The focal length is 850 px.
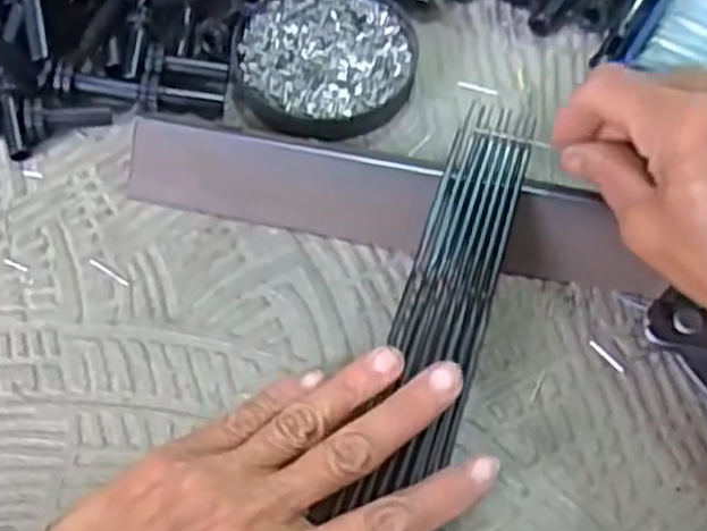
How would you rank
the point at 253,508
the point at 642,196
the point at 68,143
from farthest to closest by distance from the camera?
the point at 68,143 > the point at 642,196 > the point at 253,508

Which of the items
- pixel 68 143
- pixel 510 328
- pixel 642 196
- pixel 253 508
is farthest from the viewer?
pixel 68 143

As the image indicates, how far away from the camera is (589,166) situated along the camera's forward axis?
335 millimetres

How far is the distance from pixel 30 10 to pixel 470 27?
210 millimetres

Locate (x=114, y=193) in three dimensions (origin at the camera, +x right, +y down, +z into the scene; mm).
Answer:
(-106, -32, 372)

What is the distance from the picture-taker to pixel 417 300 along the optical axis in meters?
0.327

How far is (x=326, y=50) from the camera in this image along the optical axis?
0.410m

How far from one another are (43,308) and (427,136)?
0.606ft

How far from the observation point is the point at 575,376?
1.101 feet

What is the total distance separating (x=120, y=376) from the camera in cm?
32.8

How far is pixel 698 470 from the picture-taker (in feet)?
1.042

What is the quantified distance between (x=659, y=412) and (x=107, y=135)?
0.263 metres

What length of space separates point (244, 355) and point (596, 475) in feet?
0.459

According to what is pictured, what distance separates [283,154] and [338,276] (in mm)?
58

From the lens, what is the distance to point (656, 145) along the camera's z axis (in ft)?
0.938

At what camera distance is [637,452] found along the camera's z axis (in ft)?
1.051

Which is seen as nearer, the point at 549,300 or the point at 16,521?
the point at 16,521

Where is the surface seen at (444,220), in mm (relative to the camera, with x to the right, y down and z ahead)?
(36, -18, 341)

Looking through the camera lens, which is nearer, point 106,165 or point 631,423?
point 631,423

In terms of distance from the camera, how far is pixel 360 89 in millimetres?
400

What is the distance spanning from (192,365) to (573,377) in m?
0.149

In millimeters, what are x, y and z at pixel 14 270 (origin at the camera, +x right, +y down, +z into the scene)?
(-142, 2, 350)

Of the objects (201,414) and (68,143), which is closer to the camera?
(201,414)
